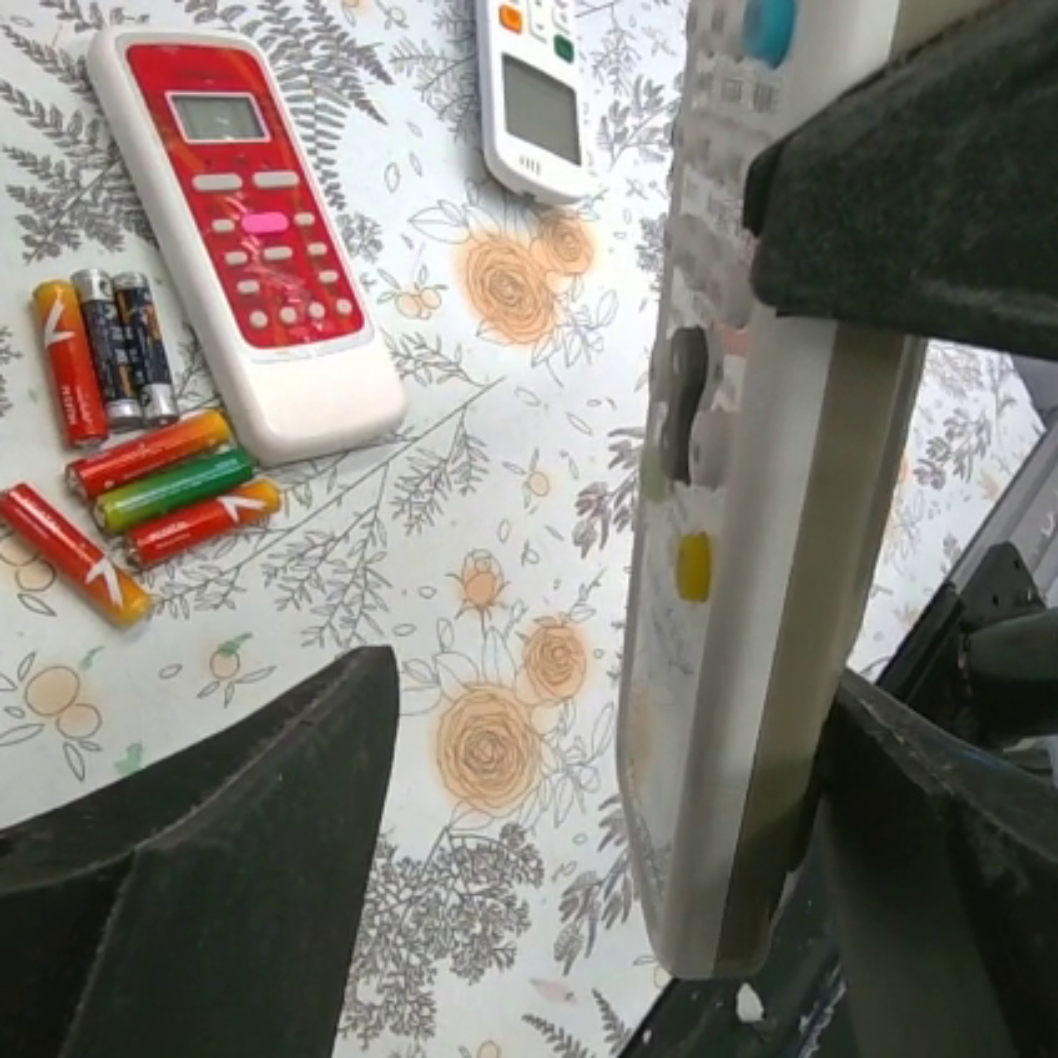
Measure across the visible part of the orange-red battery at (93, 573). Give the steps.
Actual span ≈ 4.4 cm
Endpoints: (4, 493), (143, 618)
Span in pixels = √((143 - 4)² + (618 - 493)²) = 187 px
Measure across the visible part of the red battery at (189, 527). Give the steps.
Actual span ≈ 4.4 cm
Endpoints: (128, 553), (278, 491)
Span in pixels = √((278 - 128)² + (553 - 491)²) = 162 px
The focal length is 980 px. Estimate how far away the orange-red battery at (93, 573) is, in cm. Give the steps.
Distance from the camera = focal length × actual span / span in pixels = 980 × 4.4 / 187 = 23.1 cm
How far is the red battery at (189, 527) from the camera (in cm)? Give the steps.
Distance from the camera = focal length × actual span / span in pixels = 980 × 4.4 / 162 = 26.6 cm
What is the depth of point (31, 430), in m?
0.250
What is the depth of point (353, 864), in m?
0.127
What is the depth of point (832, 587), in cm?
9.5
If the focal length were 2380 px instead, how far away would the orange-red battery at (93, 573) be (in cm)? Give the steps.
Distance from the camera = focal length × actual span / span in pixels = 2380 × 4.4 / 187 = 56.0 cm
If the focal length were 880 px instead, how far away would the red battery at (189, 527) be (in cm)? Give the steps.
Distance from the camera = focal length × actual span / span in pixels = 880 × 4.4 / 162 = 23.9 cm
